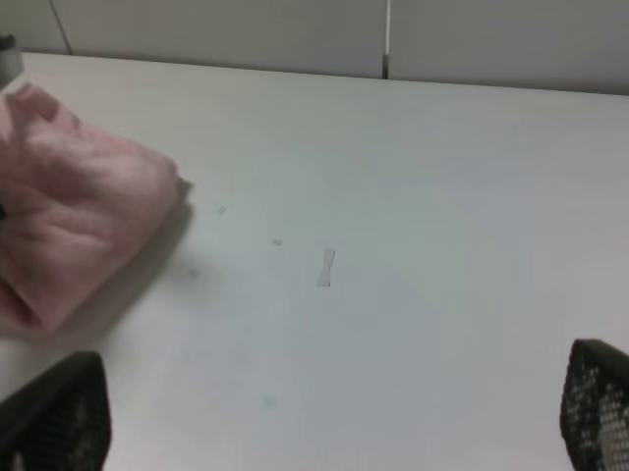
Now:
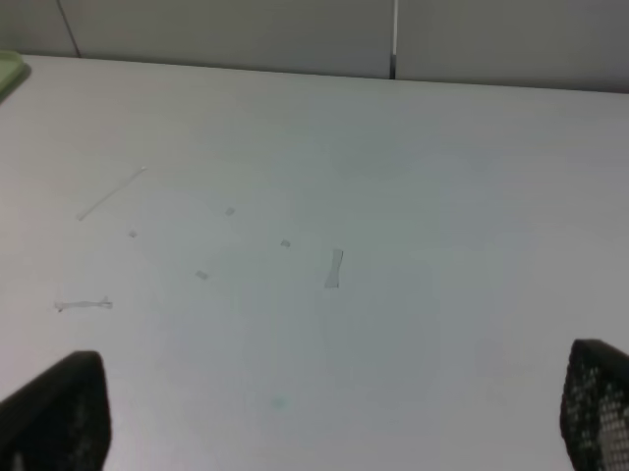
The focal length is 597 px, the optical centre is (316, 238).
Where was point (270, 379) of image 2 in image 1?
[262, 378]
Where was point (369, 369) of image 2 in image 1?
[360, 368]
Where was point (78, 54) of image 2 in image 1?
[69, 51]
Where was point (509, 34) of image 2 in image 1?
[501, 35]
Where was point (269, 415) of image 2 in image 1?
[261, 414]
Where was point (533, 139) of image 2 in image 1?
[524, 140]
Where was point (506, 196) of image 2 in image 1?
[497, 196]
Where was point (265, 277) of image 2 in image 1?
[258, 276]
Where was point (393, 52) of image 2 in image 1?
[386, 52]
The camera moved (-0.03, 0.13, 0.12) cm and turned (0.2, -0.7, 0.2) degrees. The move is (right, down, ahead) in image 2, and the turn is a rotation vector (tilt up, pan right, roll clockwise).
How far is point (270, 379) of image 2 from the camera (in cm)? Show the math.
In image 1: (262, 378)
Lens distortion: small
With the camera's turn undone = (262, 378) rotated by (-0.2, 0.7, -0.2) degrees = (270, 380)
Disparity in y = 380 − 379 = 1 px, too small to triangulate
Estimated depth ≈ 42.4 cm
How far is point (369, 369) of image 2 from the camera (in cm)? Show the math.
In image 1: (360, 368)
Lens distortion: small
With the camera's turn undone = (360, 368) rotated by (-0.2, 0.7, -0.2) degrees = (368, 370)
Disparity in x = 368 − 369 = -1 px, too small to triangulate
Estimated depth ≈ 42.4 cm
